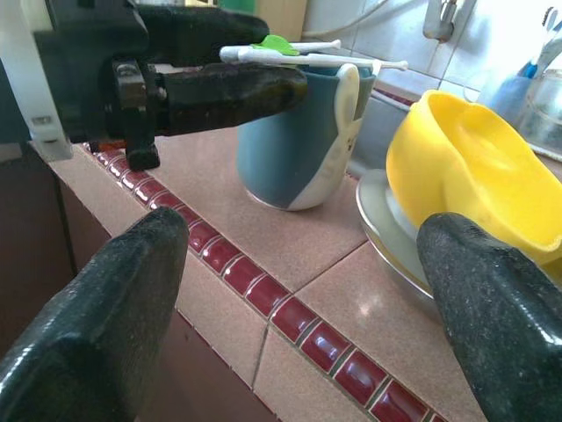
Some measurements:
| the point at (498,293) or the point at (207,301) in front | the point at (498,293) |
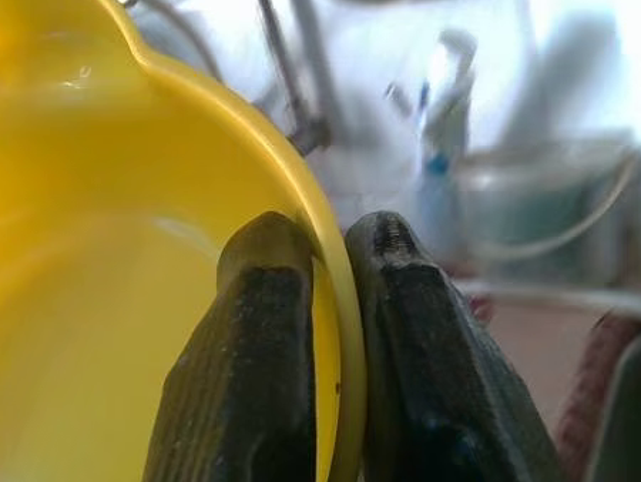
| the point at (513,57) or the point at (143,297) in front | the point at (143,297) |
